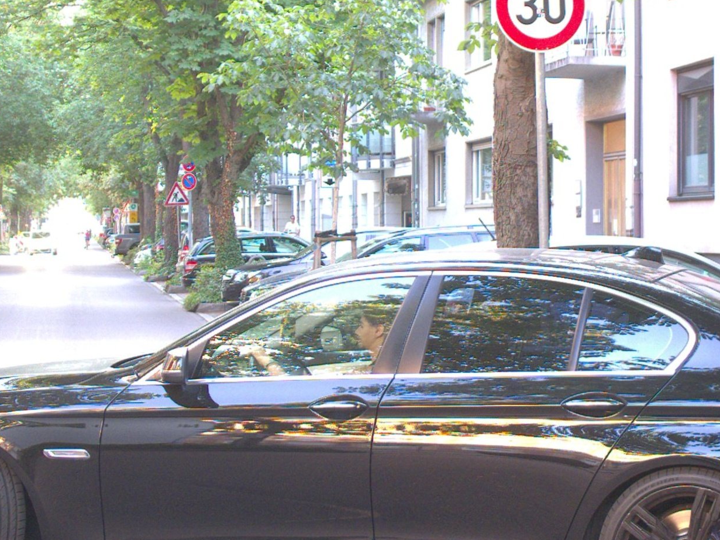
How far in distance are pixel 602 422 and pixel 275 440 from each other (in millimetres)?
1242

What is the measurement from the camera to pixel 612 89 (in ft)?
114

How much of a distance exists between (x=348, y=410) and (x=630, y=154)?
27840mm

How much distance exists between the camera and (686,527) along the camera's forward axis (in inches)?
292

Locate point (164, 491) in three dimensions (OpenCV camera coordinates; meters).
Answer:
(-0.76, 0.85, 7.76)

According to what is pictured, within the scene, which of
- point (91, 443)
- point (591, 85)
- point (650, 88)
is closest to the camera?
point (91, 443)

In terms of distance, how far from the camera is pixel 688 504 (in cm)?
728

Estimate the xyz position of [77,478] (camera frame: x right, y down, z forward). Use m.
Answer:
(-1.12, 0.83, 7.95)

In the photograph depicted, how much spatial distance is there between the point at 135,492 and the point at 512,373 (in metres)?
1.68

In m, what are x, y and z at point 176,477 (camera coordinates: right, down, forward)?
(-0.71, 0.80, 7.78)

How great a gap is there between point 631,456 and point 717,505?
0.35m

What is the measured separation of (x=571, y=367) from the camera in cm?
903

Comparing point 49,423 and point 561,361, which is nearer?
point 49,423

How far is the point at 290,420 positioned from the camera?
25.1ft

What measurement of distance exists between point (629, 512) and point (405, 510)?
0.86 meters

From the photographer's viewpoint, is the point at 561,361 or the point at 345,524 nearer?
the point at 345,524

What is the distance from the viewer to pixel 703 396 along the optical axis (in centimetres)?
727

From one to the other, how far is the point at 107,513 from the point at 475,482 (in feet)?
5.02

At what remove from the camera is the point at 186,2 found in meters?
40.4

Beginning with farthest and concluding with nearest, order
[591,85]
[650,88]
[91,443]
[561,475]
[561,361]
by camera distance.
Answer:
[591,85]
[650,88]
[561,361]
[91,443]
[561,475]

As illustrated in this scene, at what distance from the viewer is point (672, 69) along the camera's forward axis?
3088 centimetres

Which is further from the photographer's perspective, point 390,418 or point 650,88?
point 650,88

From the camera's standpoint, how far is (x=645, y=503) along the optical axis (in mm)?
7419
